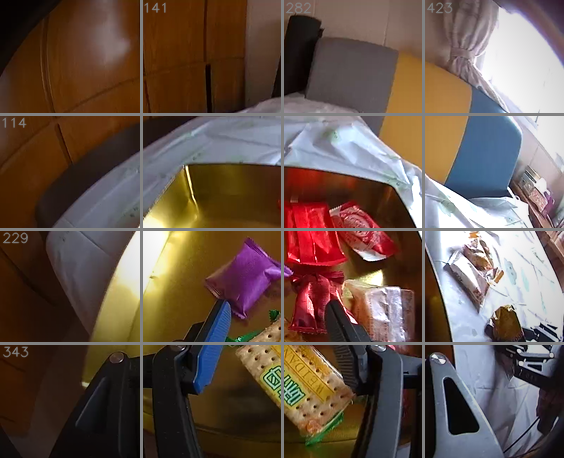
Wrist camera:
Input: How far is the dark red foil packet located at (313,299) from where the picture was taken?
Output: It's about 0.163m away.
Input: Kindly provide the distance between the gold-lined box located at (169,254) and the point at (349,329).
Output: Roughly 0.201m in a straight line.
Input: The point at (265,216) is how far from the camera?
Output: 0.260m, roughly.
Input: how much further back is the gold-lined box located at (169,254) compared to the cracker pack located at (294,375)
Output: Just about 0.086m.
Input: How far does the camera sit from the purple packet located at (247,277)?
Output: That's 0.177m.
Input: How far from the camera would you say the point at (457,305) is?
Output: 0.190m, roughly.
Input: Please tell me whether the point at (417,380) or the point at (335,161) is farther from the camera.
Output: the point at (335,161)
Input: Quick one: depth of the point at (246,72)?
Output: 1.057m from the camera.
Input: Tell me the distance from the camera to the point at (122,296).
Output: 0.150m.
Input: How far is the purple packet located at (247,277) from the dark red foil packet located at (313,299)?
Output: Approximately 0.057m.
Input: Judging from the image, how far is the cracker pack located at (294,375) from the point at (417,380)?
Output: It's about 0.092m.
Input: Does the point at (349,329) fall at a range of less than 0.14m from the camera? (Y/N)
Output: Y
